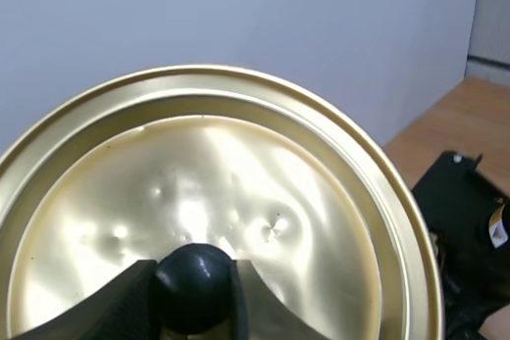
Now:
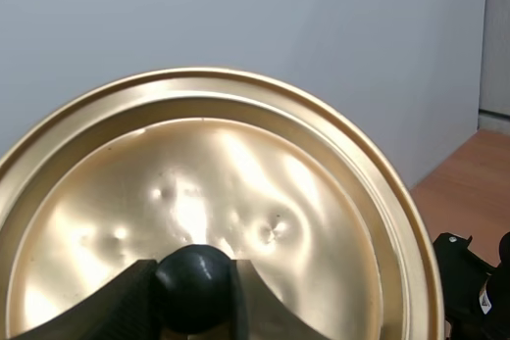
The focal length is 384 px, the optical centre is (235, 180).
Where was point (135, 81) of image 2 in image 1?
moved
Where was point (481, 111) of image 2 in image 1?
[469, 57]
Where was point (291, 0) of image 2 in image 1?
out of view
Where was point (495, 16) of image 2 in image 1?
out of view
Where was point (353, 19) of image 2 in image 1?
out of view
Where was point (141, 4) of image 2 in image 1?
out of view
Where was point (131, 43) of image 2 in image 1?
out of view
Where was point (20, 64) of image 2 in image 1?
out of view
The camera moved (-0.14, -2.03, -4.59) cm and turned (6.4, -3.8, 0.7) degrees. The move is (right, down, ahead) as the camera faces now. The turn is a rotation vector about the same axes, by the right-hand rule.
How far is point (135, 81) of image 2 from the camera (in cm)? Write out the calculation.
Same point in image 1: it moved, so can't triangulate
Estimated depth ≈ 15.0 cm
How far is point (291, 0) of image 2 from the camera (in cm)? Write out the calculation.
Same point in image 1: out of view, so can't triangulate
Estimated depth ≈ 39.4 cm
